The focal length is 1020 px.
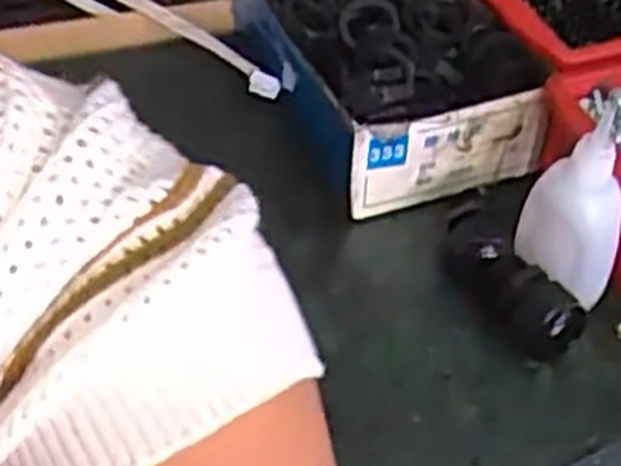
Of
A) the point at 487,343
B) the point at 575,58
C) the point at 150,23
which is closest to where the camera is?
the point at 487,343

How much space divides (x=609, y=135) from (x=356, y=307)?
121mm

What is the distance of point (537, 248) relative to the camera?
410 millimetres

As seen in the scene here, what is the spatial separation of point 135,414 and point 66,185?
0.05m

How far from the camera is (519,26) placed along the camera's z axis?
45.4 centimetres

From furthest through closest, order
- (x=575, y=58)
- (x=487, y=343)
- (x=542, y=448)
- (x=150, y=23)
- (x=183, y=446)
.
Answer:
(x=150, y=23) > (x=575, y=58) > (x=487, y=343) > (x=542, y=448) > (x=183, y=446)

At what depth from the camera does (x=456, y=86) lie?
1.498ft

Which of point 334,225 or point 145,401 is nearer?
point 145,401

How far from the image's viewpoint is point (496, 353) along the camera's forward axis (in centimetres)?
40.0

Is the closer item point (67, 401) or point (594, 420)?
point (67, 401)

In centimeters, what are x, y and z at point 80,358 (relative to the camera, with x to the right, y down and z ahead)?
(-4.7, 2.5, 20.9)

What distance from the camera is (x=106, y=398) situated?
20.8cm

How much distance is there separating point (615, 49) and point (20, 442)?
1.078ft

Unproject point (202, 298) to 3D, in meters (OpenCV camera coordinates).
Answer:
(-0.023, 0.014, 0.218)

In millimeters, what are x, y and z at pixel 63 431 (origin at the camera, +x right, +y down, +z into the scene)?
(-50, 40, 210)

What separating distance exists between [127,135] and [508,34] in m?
0.27

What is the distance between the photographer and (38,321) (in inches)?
8.67

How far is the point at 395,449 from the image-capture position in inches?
14.46

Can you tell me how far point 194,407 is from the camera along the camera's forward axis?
20.8cm

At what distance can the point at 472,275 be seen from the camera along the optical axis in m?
0.42

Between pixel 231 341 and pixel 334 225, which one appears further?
pixel 334 225

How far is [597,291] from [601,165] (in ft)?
0.19
